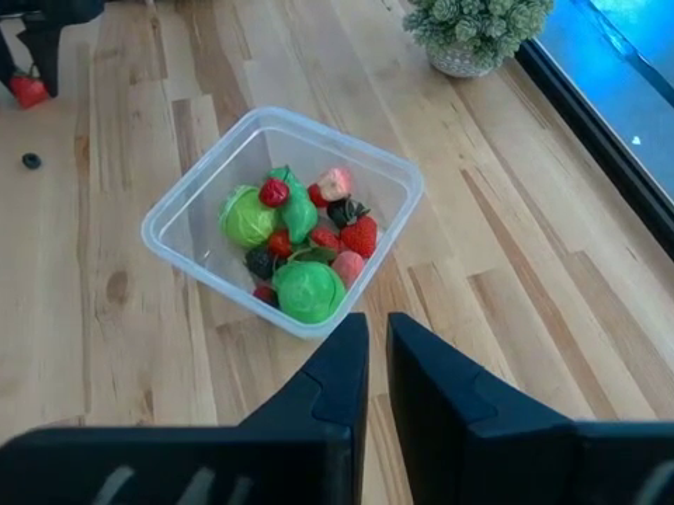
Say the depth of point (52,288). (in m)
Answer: Roughly 0.385 m.
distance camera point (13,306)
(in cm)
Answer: Roughly 37.5 cm.
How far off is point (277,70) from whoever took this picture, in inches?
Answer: Roughly 21.8 in.
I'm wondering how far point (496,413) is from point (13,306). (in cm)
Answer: Roughly 42.9 cm.
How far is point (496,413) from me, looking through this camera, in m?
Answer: Roughly 0.062 m.
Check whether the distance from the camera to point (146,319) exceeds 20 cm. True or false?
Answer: True.
